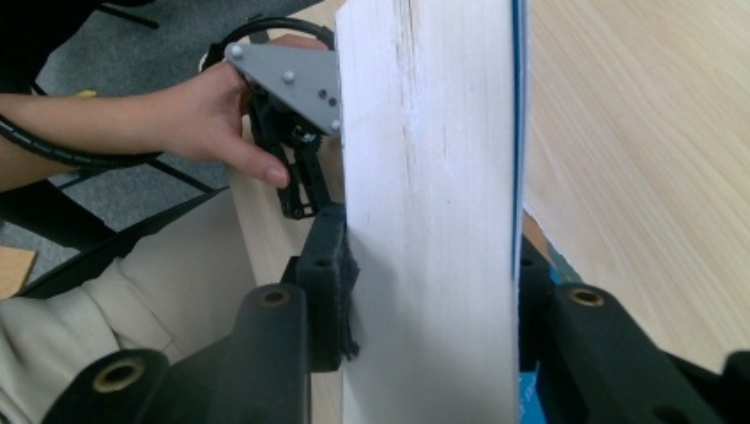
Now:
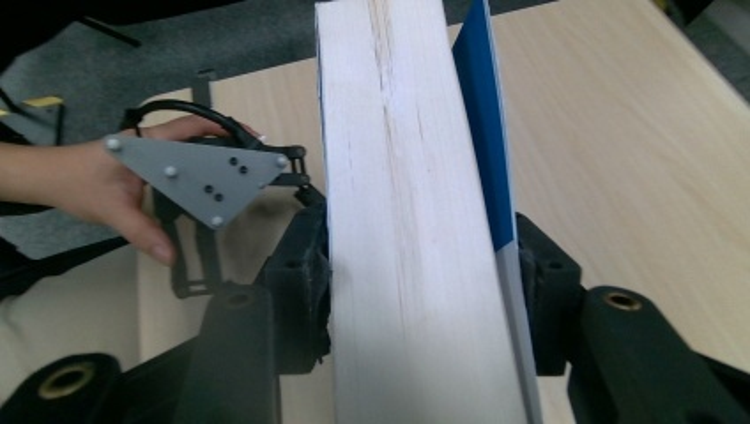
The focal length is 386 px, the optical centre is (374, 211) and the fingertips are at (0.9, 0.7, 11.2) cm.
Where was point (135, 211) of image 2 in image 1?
[240, 140]
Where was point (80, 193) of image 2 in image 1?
[187, 129]
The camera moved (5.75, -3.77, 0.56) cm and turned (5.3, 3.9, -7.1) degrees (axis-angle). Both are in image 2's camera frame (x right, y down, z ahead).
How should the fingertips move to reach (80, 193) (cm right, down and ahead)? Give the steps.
Same point in image 1: (187, 129)
Lens distortion: small
Without the rotation = (187, 129) rotated by (-5.3, -3.9, 7.1) degrees = (167, 139)
Shift in x = 167 - 80 = 87 px
Pixels from centre = 167 - 374 = -207 px
Depth = (focal length · move right - pixels from centre · move ahead) / shift = (386 · 5.75 - (-207) · 0.56) / 87 = (2219.5 - (-115.92)) / 87 = 2335.42 / 87 = 26.8 cm
Right of the camera ≈ -20.6 cm
Down from the camera ≈ -1.3 cm
From the fingertips = (right, down, depth) - fingertips = (-20.6, -1.3, 26.8) - (0.9, 0.7, 11.2) = (-21.5, -2.0, 15.6) cm
Between the fingers? no
